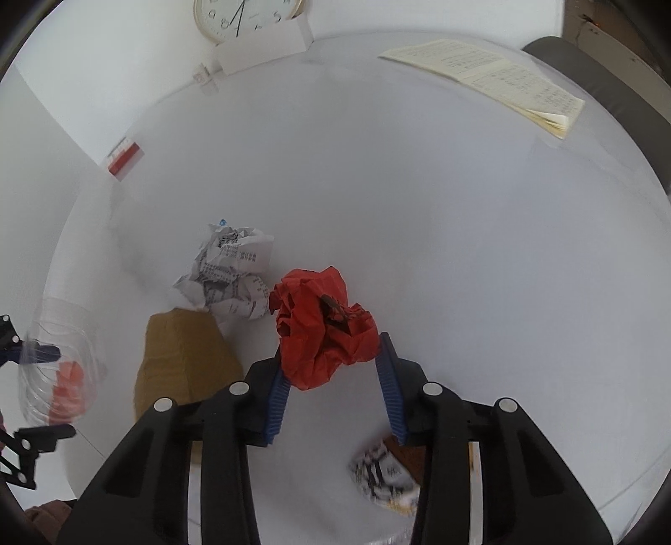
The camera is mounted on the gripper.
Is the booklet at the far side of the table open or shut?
Open
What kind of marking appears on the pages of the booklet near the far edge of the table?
Lines of writing
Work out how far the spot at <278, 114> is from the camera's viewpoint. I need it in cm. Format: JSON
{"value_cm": 27.1}
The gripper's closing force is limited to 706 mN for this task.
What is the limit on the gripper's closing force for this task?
706 mN
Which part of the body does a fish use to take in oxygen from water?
A fish uses its gills to take in oxygen from water.
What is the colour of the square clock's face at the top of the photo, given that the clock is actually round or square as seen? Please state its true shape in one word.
Round
